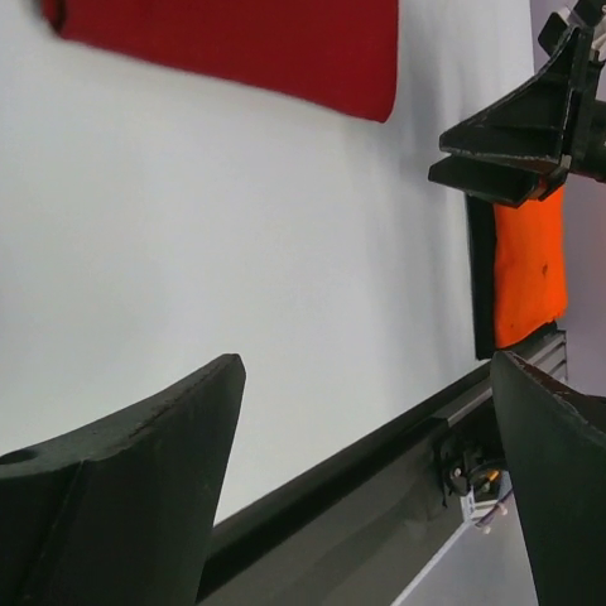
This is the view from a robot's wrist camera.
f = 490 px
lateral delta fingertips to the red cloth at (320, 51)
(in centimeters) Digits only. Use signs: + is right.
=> -3.0
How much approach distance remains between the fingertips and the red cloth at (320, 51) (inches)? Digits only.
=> 10.6
